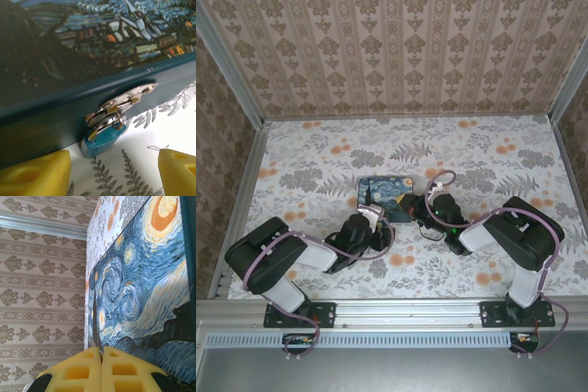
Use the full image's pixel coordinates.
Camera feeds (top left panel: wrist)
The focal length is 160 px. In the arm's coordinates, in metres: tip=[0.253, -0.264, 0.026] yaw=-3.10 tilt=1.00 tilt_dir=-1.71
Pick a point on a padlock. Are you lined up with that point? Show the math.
Padlock: pixel (101, 141)
Going straight down, the gripper lands at: (109, 159)
Offset right in the image ≈ -0.010 m
Offset up in the image ≈ 0.006 m
Image right, in the arm's axes = (cos(yaw), sin(yaw)) = (cos(-3.10), sin(-3.10)) = (-0.999, -0.042)
Image up, in the arm's axes = (-sin(yaw), cos(yaw)) = (0.042, -0.999)
Move = offset right × image right + offset up × image up = -0.010 × (-0.999, -0.042) + 0.006 × (0.042, -0.999) = (0.010, -0.006) m
New position = tip + move = (0.253, -0.264) + (0.010, -0.006) = (0.263, -0.270) m
Length of the move = √(0.010² + (-0.006)²) = 0.012 m
Lined up (within 0.02 m)? 0.012 < 0.02, so yes
